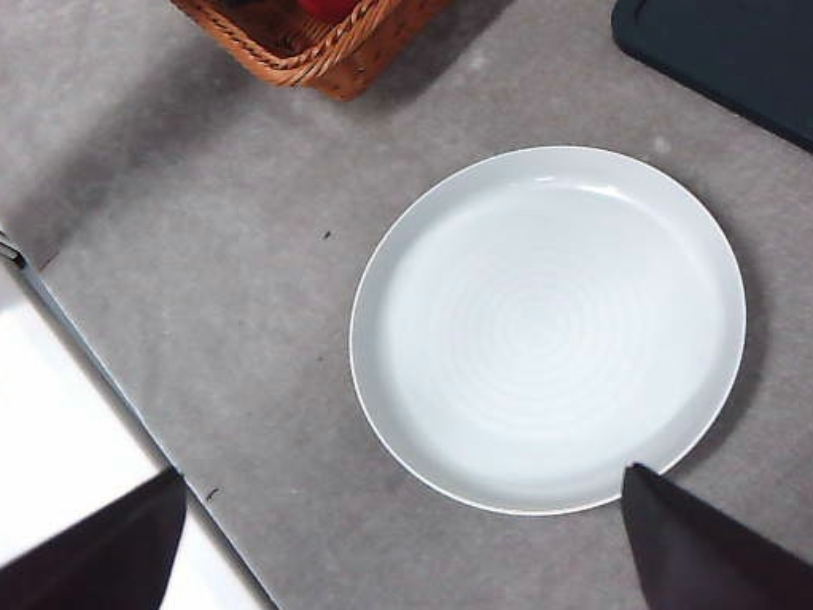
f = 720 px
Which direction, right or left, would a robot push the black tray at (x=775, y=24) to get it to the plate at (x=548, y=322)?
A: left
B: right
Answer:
A
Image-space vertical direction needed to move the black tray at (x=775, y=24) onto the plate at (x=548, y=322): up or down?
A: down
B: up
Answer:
A
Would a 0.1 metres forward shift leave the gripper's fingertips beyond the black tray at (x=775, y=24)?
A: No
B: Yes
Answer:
A
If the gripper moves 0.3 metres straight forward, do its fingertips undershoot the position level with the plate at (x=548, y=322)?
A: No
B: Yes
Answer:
A
